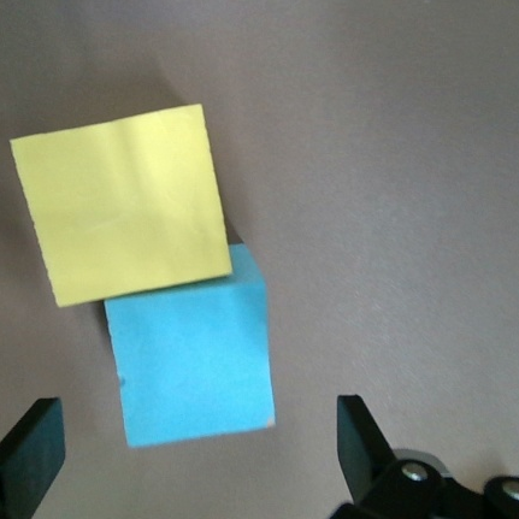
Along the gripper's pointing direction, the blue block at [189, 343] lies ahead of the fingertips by 0.013 metres.
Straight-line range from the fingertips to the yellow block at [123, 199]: 0.076 metres.
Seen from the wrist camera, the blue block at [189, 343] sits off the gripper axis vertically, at 0.017 metres up.
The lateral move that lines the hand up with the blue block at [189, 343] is 0.005 metres left.
